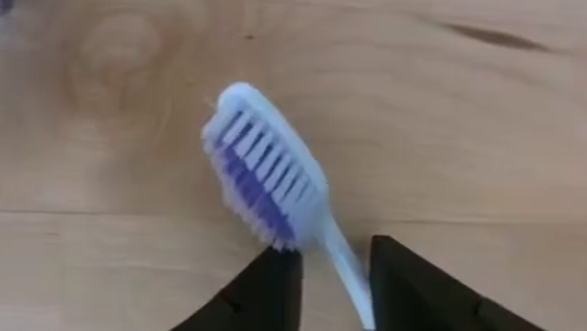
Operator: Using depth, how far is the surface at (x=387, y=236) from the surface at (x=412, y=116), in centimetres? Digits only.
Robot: 2.6
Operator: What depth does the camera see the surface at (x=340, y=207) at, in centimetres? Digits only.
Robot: 10.4
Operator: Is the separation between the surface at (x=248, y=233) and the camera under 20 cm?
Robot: yep
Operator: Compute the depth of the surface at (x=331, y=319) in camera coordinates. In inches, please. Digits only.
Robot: 4.5
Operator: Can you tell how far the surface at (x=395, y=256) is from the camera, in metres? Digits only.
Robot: 0.091
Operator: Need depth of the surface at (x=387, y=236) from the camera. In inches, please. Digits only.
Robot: 4.1
